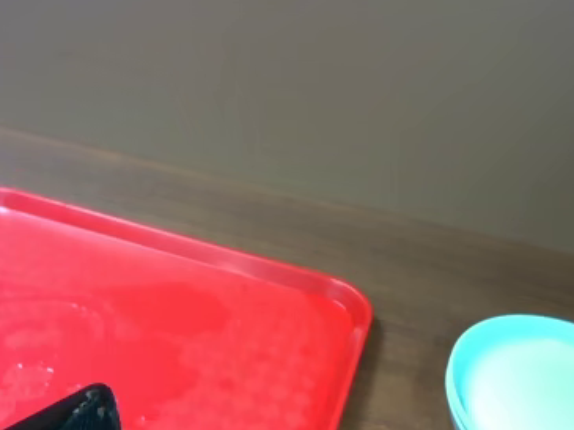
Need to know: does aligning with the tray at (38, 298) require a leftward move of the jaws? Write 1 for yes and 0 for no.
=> 1
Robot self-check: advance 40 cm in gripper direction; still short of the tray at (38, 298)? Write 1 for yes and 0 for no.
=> 0
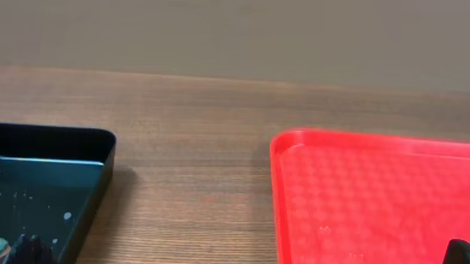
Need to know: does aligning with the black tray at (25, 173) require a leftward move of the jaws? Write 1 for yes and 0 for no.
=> 1
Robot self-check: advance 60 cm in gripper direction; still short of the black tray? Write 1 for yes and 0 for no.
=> 0
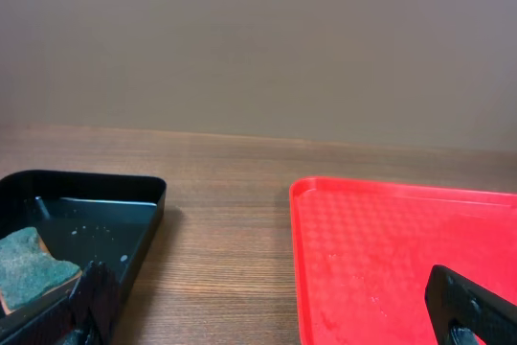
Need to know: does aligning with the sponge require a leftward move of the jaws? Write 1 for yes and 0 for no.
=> 1
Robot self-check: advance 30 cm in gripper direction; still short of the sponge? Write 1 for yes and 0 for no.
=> 0
